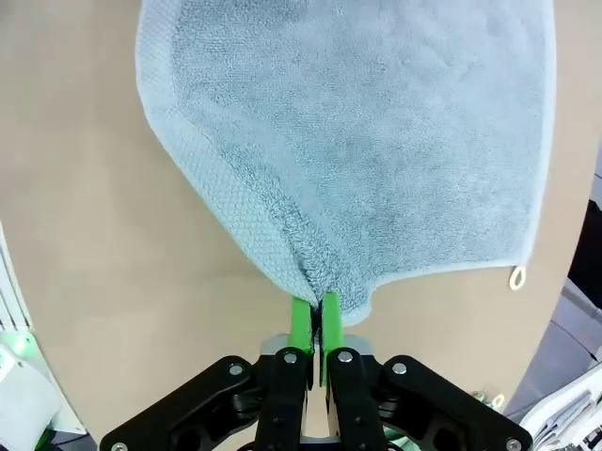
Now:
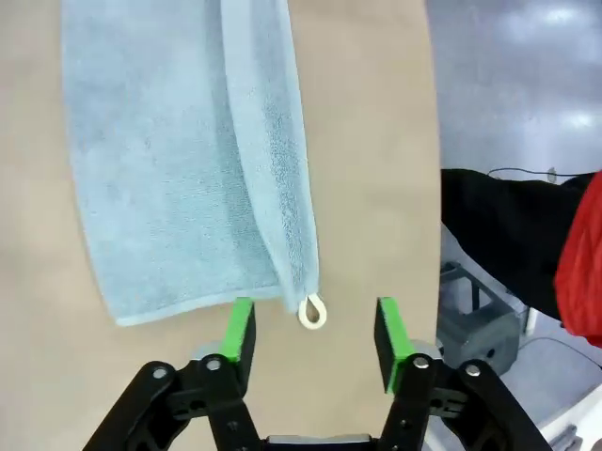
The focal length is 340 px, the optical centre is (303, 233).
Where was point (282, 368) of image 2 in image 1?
[486, 318]
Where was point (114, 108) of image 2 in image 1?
[455, 101]
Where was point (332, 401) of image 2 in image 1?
[498, 344]
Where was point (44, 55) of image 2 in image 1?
[388, 16]
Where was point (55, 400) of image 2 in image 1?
hidden
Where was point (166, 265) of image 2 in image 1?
[457, 238]
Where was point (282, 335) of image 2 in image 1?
[497, 294]
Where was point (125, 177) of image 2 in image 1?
[451, 162]
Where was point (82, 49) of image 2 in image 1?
[431, 31]
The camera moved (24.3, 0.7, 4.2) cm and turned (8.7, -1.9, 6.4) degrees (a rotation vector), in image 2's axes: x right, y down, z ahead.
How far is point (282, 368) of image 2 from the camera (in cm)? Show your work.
Same point in image 1: (486, 318)
Lens distortion: too large to triangulate
Depth: about 26.6 cm
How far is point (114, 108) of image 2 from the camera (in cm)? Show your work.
Same point in image 1: (455, 101)
Lens distortion: too large to triangulate
Depth: about 19.7 cm
